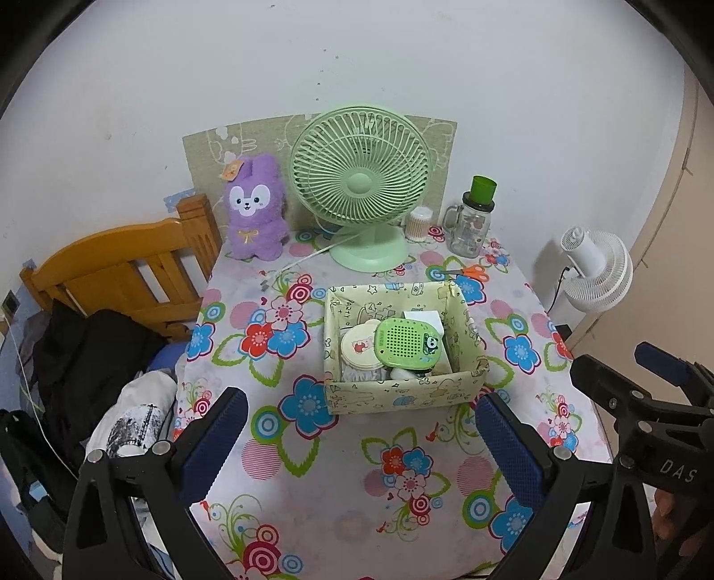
Query: What is the depth value of the purple plush seen at [256, 209]? Give it in meters.
Result: 0.493
Query: Depth to pixel [234, 329], please. Give it in meters.
Result: 0.450
Query: What distance is the cotton-swab tub seen at [418, 222] from the camera at? Give it in meters.
Result: 0.587
Query: How far into the scene is the white block seen at [423, 316], counting from the camera? Give it in meters.
Result: 0.402
Query: What depth does the camera see the round cream case seen at [357, 346] at? Give it in meters.
Result: 0.379
Query: Would the pale patterned box seen at [404, 395] be farther from the viewpoint than the green desk fan seen at [361, 187]?
Result: no
Query: Next: pixel [247, 258] or pixel [516, 365], which is closer to the camera?
Result: pixel [516, 365]
Query: what is distance of the green perforated gadget seen at [408, 343] to the camera
Give it in meters.
Result: 0.367
